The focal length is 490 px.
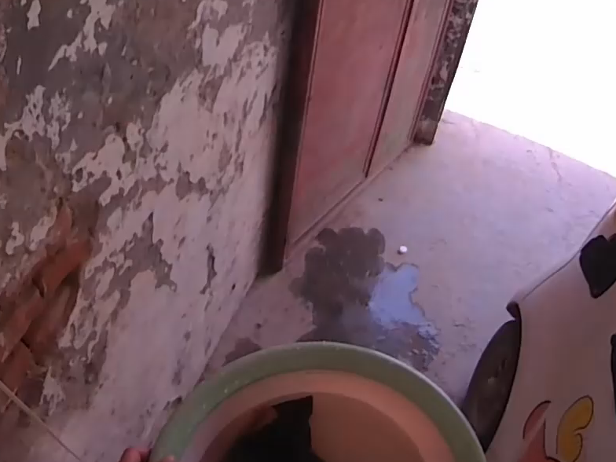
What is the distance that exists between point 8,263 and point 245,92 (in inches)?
25.12

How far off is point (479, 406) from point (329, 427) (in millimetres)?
924

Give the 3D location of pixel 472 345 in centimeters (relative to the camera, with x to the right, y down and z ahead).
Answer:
(57.9, 40.0, 160.2)

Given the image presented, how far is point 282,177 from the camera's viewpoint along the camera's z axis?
1.421 m

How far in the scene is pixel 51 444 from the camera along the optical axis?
25.44 inches

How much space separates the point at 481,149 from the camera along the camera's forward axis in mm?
2271

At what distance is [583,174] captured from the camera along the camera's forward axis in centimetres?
231.9

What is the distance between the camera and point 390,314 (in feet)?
5.533

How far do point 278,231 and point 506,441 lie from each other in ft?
3.064

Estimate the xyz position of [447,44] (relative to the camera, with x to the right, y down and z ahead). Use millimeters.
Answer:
(593, -784, 1883)

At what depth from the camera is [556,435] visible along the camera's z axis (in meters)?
0.784

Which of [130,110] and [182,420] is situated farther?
[130,110]

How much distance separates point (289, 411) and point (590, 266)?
677 mm

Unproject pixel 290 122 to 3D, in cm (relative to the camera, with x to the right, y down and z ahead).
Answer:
(-4.6, -28.7, 126.3)

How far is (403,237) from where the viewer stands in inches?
74.87

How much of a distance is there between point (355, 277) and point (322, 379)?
1178mm

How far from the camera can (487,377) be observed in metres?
1.344

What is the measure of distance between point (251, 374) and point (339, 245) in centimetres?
129.4

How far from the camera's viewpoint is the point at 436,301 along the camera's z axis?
5.611 feet
